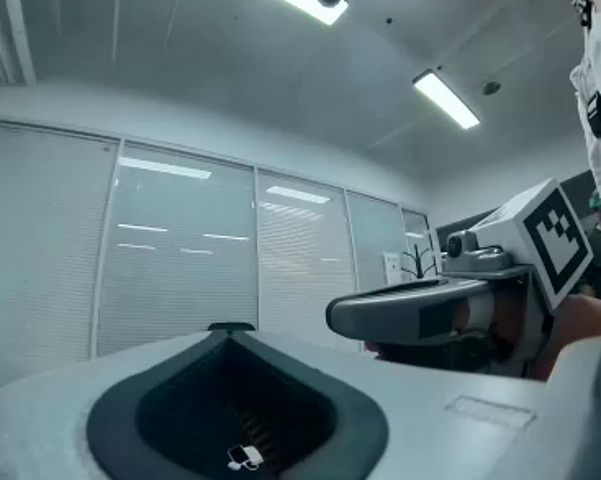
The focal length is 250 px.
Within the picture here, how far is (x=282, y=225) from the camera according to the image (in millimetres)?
2075

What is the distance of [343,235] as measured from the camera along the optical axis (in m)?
2.525

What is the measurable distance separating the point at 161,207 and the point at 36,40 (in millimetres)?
1941

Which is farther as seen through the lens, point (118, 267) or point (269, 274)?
point (269, 274)

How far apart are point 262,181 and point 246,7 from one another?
1528 mm

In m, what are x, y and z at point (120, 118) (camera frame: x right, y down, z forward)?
(-1.270, -0.896, 1.345)

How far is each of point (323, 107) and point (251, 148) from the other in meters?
1.293

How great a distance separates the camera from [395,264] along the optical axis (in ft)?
9.824

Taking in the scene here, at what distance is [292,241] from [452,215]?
3074 millimetres

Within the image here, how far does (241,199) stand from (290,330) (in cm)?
109.2

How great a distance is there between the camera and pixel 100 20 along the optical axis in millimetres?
1128

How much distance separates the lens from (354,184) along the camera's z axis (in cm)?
284.7

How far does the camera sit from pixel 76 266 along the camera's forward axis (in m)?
1.057

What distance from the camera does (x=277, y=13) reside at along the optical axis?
1656 mm

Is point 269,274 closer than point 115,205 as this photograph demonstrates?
No

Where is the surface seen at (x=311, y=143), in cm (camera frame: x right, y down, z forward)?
(15.2, -100.8, 255.1)

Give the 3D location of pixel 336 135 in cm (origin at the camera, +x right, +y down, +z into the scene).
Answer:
(46.6, -121.7, 285.5)

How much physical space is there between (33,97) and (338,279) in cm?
296.0

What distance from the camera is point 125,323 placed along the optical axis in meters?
1.190

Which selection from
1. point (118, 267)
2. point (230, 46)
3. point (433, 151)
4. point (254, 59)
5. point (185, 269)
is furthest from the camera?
point (433, 151)

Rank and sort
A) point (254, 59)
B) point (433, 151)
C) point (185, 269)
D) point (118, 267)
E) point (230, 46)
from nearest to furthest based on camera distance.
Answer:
point (118, 267)
point (185, 269)
point (230, 46)
point (254, 59)
point (433, 151)

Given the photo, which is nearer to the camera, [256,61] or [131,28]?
[131,28]

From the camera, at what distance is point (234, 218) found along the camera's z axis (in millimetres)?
1805
